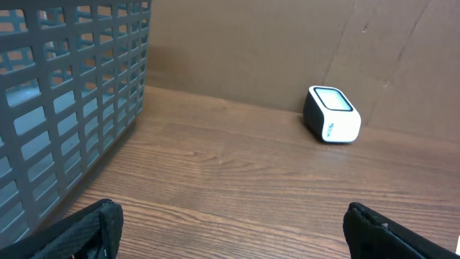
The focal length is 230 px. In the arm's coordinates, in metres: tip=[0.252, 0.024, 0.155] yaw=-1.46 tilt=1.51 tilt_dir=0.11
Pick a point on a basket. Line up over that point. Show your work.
Basket: pixel (74, 42)
Where the gripper would land: below the picture
Error right in the picture ≈ -0.141 m
Error up in the picture ≈ 0.144 m
Picture right, in the arm's axes = (cos(yaw), sin(yaw)) = (cos(-1.46), sin(-1.46)) = (0.111, -0.994)
Picture up, in the arm's axes = (-sin(yaw), cos(yaw)) = (0.994, 0.111)
Move = error right × picture right + error up × picture up = -0.141 × (0.111, -0.994) + 0.144 × (0.994, 0.111) = (0.127, 0.156) m
Target = tip + move = (0.252, 0.024) + (0.127, 0.156) = (0.379, 0.180) m
Length of the move = √(0.127² + 0.156²) = 0.201 m
Already lined up (within 0.02 m)? 0.201 ≥ 0.02, so no
